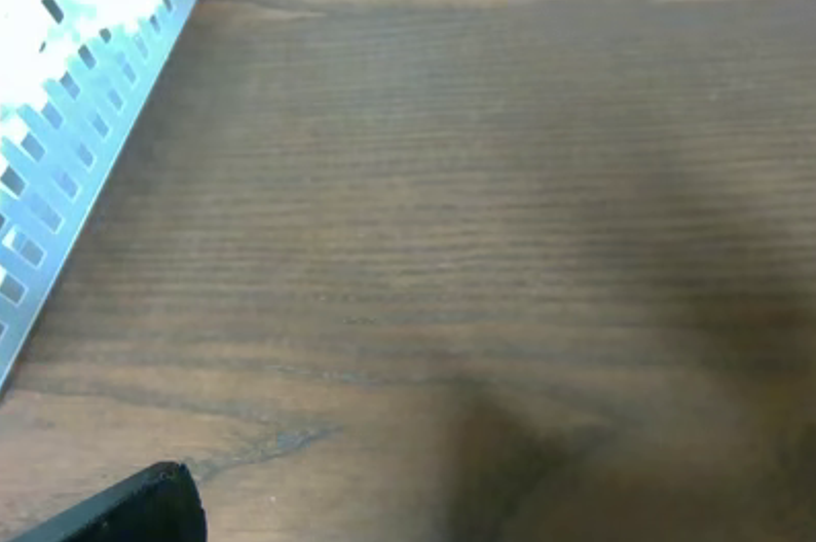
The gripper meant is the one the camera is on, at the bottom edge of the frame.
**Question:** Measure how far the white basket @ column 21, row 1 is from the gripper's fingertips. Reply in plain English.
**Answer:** Roughly 213 millimetres.

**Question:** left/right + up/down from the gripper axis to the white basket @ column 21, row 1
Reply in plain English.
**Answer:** Shift 145 millimetres to the left and 63 millimetres up.

